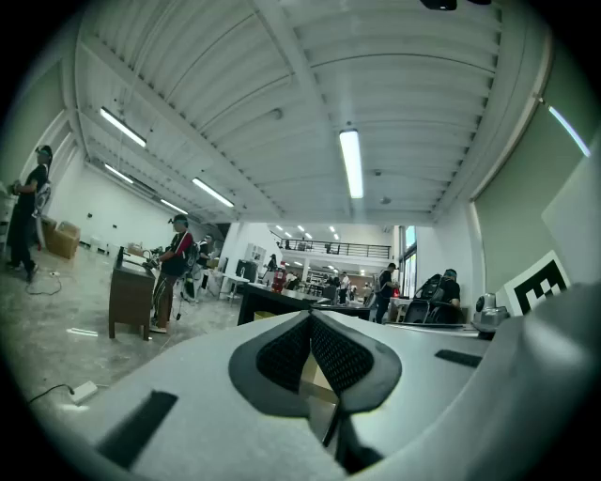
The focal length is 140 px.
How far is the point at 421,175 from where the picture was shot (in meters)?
1.71

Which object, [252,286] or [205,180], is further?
[205,180]

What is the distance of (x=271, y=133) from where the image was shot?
1.65 metres

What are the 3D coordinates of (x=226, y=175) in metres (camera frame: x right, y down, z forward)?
(-1.642, -1.385, 2.664)

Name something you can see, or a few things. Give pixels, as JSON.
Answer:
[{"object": "wooden desk", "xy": [130, 292]}]

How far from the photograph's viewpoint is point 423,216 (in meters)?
2.54

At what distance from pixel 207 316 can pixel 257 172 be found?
117.40 inches

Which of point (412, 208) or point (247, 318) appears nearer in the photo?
point (247, 318)

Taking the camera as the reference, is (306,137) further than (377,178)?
No

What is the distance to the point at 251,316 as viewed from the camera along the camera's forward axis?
0.67 meters

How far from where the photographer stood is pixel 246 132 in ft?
5.44

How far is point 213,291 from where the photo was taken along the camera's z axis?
3.62 metres

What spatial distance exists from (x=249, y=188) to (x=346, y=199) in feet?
6.74

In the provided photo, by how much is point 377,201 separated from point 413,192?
28.91 inches

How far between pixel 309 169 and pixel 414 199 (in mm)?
2080

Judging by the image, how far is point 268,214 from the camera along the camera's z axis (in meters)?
4.12

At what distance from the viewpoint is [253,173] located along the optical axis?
8.358 ft

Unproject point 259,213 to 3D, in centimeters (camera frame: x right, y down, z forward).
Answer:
(-135.5, -80.7, 422.5)
